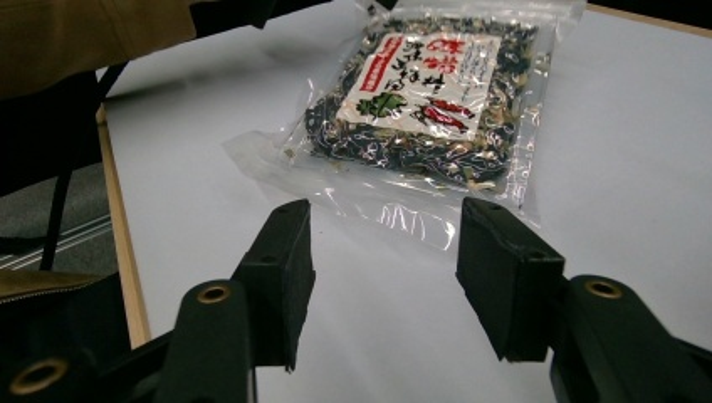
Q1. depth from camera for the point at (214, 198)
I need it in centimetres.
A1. The distance from the camera to the point at (214, 198) is 25.2 cm.

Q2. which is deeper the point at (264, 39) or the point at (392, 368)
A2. Seen from the camera, of the point at (264, 39) and the point at (392, 368) the further one is the point at (264, 39).

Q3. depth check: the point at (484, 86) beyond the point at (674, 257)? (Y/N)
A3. Y

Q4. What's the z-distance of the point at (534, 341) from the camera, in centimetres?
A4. The point at (534, 341) sits 7.5 cm from the camera.

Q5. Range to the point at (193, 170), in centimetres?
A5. Measured from the camera, the point at (193, 170) is 27.6 cm away.

